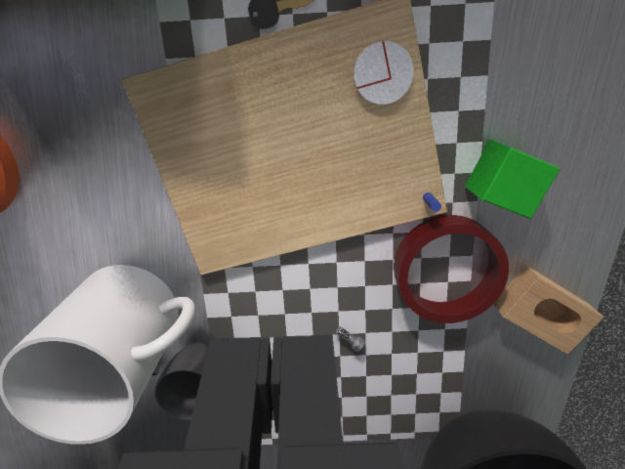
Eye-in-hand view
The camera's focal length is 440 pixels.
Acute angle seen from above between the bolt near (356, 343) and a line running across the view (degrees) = 39
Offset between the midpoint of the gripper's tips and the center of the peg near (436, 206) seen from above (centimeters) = 10.7
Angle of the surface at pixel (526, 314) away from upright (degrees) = 90
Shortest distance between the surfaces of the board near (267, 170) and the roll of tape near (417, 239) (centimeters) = 0.5
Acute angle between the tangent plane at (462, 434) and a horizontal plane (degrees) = 78
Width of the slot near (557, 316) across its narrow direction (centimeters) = 2.3
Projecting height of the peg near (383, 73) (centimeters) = 0.7
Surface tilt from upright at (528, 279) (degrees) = 1
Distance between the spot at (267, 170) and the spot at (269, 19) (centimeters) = 10.9
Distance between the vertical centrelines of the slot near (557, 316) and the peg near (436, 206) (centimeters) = 15.6
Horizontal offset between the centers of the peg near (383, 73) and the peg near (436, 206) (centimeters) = 10.4
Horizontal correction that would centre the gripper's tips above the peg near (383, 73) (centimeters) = 9.7
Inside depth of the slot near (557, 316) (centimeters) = 2.3
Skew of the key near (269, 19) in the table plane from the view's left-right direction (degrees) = 14
